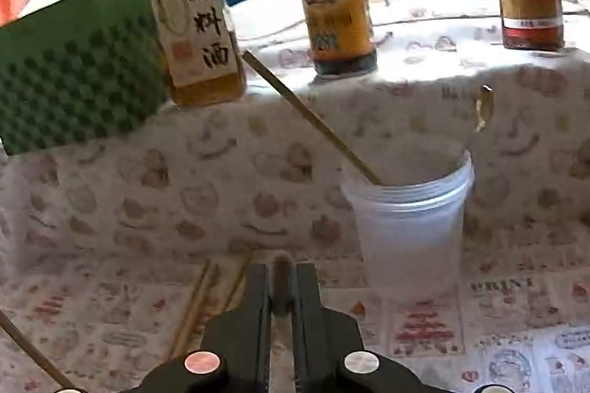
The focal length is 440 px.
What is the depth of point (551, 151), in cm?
32.8
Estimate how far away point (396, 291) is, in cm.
31.5
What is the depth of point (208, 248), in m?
0.42
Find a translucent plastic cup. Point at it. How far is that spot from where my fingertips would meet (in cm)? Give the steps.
Where the fingertips would meet: pixel (283, 283), depth ≈ 12.9 cm
Translucent plastic cup: pixel (408, 224), depth ≈ 27.8 cm
Ahead = object depth - fingertip depth = 27.8 - 12.9 = 14.9 cm
Right of the fingertips ≈ 8.3 cm
Down from the fingertips ≈ 0.4 cm
Total distance = √(ahead² + right² + down²) = √(14.9² + 8.3² + 0.4²) = 17.1 cm
